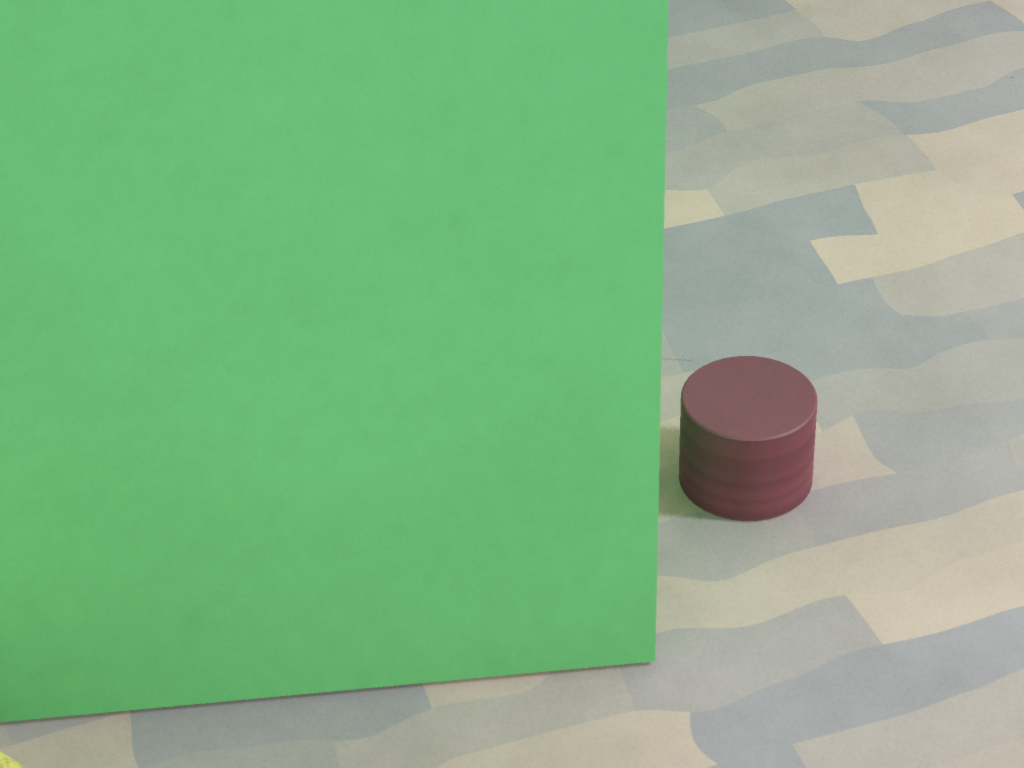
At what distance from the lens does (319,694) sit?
2.116ft

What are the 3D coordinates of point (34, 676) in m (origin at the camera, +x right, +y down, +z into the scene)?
(-0.106, 0.065, 0.631)

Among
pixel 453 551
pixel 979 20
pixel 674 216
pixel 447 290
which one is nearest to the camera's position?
pixel 447 290

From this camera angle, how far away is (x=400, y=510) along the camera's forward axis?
61.3 centimetres

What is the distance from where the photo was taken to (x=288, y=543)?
2.019ft

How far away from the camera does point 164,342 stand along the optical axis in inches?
22.77

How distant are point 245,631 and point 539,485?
0.244ft

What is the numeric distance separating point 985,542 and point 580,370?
0.14m

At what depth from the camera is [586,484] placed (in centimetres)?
61.5

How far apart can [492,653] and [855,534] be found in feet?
0.33

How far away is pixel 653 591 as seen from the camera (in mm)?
636

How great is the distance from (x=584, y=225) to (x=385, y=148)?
4.5cm

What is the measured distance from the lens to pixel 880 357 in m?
0.74

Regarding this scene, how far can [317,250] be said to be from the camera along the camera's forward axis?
569 mm

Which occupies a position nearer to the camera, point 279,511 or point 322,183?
point 322,183

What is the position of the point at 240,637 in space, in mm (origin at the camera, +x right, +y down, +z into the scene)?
(-60, 56, 631)

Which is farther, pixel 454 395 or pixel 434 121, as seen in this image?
pixel 454 395

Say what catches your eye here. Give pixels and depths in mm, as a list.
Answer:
- cylinder (747, 438): 673 mm
